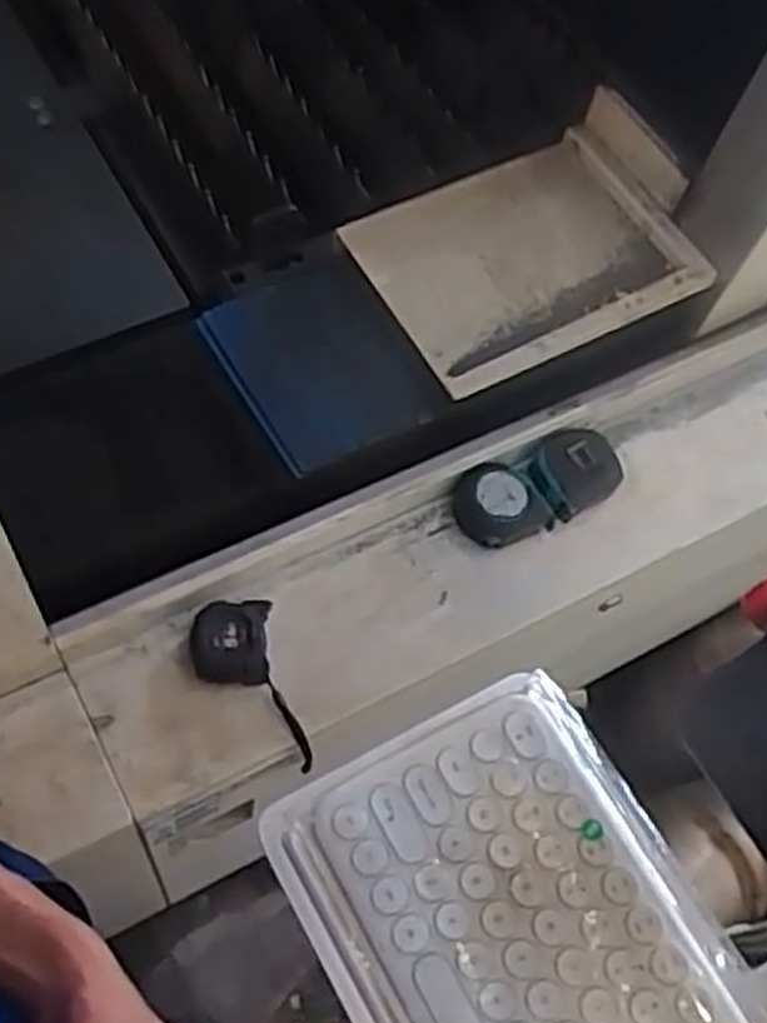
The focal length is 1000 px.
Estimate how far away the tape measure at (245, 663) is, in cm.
82.7
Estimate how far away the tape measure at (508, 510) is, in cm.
91.5
